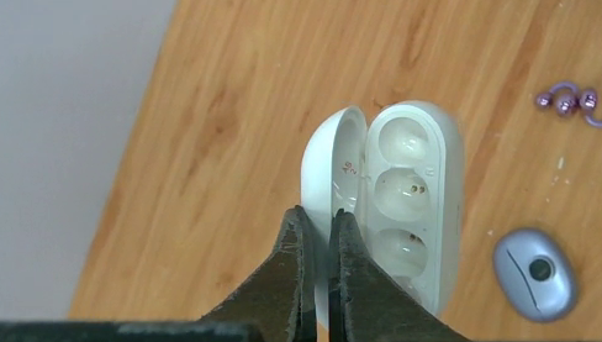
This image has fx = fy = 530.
[INFO] the point at 348,295 distance from lens (inches): 3
[INFO] the point at 67,135 range from camera (inches): 25
[INFO] the point at 51,242 depth estimate (inches): 27
[INFO] closest between the point at 180,101 and the point at 496,226: point at 496,226
[INFO] camera-to-point at 120,263 distance (inches): 26
